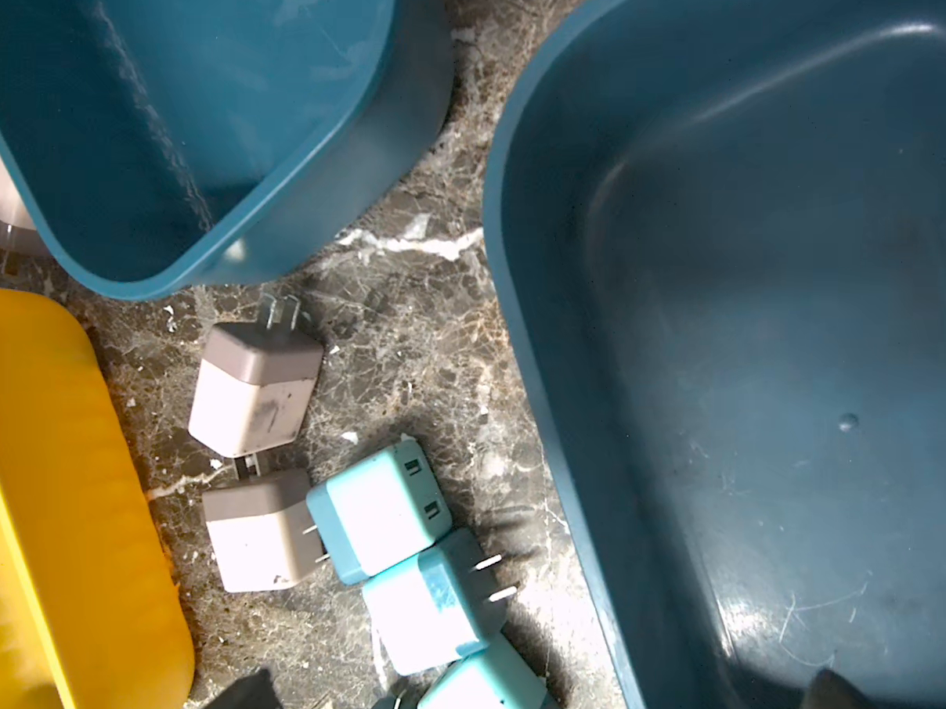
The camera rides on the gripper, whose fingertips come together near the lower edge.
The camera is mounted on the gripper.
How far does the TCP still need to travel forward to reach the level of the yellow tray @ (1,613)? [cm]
Around 16.0 centimeters.
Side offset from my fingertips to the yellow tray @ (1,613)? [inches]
Left by 12.4 inches.
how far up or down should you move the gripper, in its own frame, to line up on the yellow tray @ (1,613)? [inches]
Down by 6.3 inches.
